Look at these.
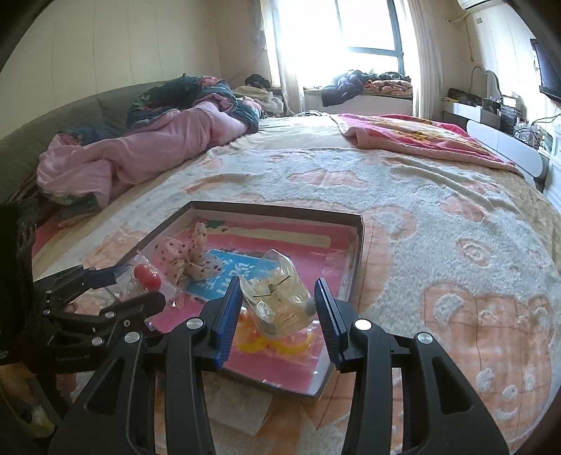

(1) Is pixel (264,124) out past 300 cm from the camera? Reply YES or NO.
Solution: NO
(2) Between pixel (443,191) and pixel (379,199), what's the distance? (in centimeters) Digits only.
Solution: 17
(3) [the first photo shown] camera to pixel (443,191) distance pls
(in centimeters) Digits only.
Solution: 36
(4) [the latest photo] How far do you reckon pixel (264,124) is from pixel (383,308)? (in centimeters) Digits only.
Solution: 135
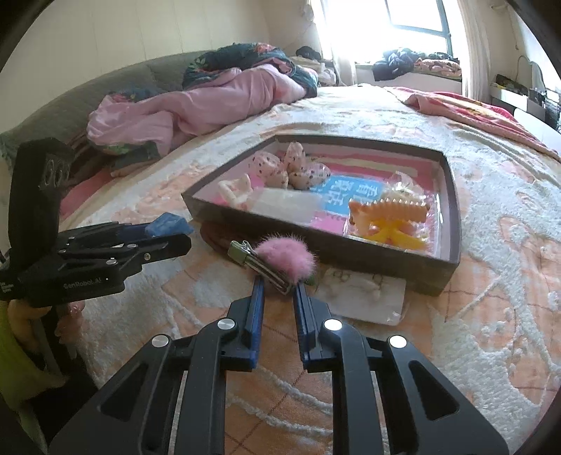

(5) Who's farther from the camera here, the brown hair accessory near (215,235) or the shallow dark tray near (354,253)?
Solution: brown hair accessory
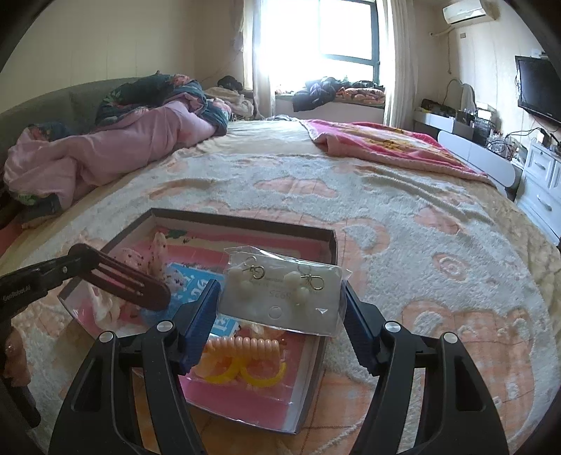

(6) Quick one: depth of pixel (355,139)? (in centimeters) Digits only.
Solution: 70
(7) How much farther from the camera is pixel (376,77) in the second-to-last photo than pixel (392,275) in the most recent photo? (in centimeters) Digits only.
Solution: 166
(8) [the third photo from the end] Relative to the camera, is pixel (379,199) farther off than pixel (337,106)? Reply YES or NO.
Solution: NO
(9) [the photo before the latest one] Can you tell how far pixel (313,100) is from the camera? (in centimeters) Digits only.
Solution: 94
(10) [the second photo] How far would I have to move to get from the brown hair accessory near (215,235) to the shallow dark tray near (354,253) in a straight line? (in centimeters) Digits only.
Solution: 14
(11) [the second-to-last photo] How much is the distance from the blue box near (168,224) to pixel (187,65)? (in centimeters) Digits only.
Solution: 171
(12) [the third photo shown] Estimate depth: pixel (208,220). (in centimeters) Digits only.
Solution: 30
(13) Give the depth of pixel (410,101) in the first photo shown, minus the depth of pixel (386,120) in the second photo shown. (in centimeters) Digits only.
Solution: 144
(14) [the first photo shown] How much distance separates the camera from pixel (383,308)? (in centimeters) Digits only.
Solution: 19
